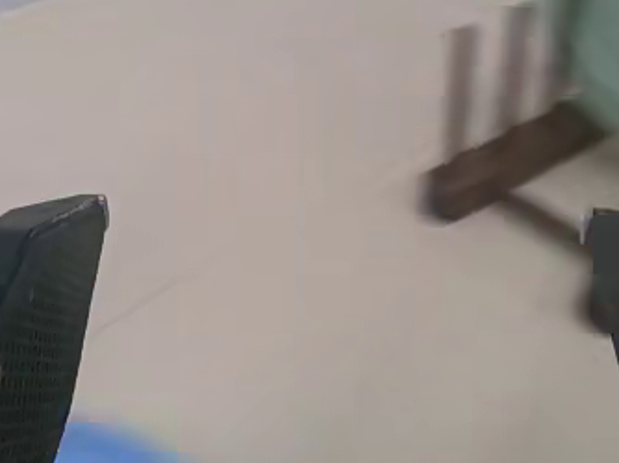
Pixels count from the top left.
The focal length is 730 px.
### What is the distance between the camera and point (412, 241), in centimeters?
34.3 cm.

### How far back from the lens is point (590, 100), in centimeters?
37.3 cm.

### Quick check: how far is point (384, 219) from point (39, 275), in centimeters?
28.6 cm.

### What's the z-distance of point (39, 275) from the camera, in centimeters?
7.6 cm.

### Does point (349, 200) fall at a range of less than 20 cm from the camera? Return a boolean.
False

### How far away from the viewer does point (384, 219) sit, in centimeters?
35.5 cm.

